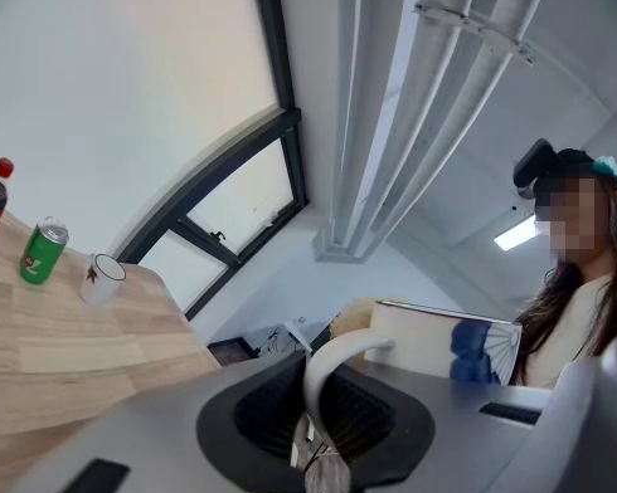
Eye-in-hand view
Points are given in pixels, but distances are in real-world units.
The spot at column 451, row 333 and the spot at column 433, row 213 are 323 cm apart.
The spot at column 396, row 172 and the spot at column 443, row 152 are 35 cm apart.
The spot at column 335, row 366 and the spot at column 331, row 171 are 127 cm apart.
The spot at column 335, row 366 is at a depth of 8 cm.
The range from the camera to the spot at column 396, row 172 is 112 cm.
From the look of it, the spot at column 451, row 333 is 9 cm from the camera.
